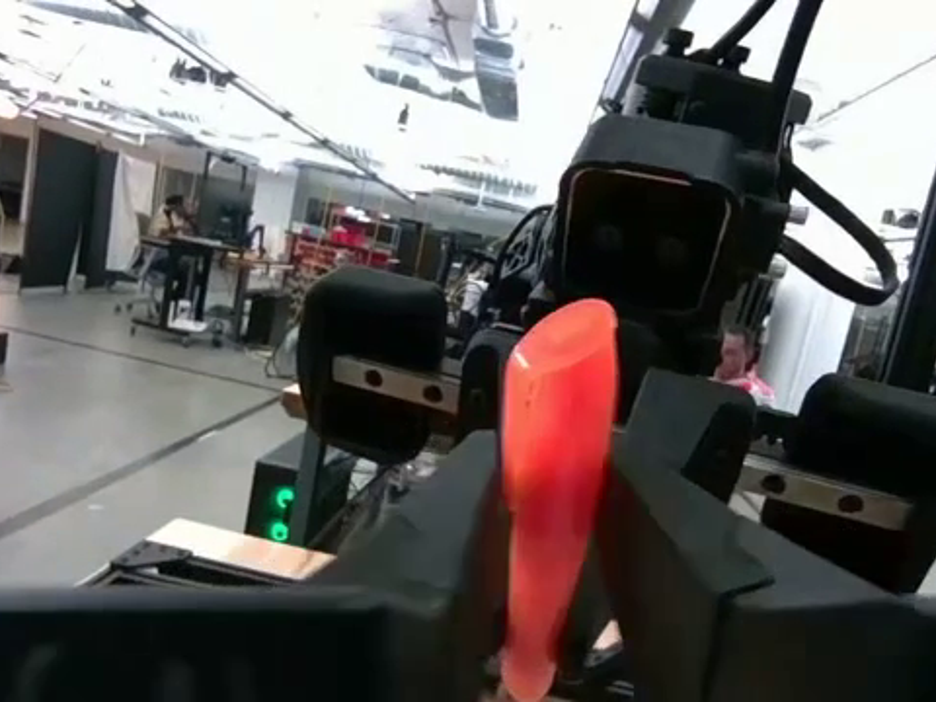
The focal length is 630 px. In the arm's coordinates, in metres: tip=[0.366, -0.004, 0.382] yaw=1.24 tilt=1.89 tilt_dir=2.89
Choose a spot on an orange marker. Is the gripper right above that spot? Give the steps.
Orange marker: pixel (560, 389)
Spot straight below the gripper: (520, 622)
Gap right in the image ~ -0.005 m, after correcting for the viewing angle (in raw pixels, the point is right of the landing spot)
Gap up in the image ~ -0.024 m, after correcting for the viewing angle (in raw pixels, the point is above the landing spot)
Image right, in the arm's axes = (cos(yaw), sin(yaw)) = (cos(1.24), sin(1.24)) = (0.325, 0.946)
Image up, in the arm's axes = (-sin(yaw), cos(yaw)) = (-0.946, 0.325)
Move = gap right * image right + gap up * image up = -0.005 * (0.325, 0.946) + (-0.024) * (-0.946, 0.325) = (0.021, -0.013) m
New position = tip + move = (0.366, -0.004) + (0.021, -0.013) = (0.387, -0.017) m
Length of the move = sqrt(0.021**2 + (-0.013)**2) = 0.025 m
Lined up (within 0.02 m)? 0.025 >= 0.02, so no
